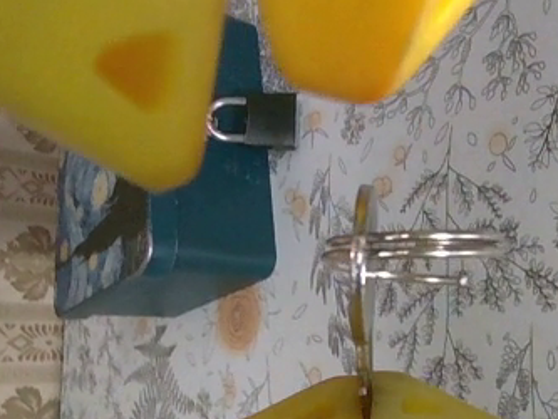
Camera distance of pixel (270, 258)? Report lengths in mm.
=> about 366 millimetres
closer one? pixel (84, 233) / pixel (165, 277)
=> pixel (165, 277)
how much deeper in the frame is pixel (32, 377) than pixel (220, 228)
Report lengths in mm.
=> about 241 millimetres
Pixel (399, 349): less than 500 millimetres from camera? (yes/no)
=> yes
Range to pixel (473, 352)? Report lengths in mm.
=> about 255 millimetres
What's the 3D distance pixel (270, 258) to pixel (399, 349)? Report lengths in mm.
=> about 104 millimetres
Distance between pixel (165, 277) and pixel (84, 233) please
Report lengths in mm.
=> about 78 millimetres
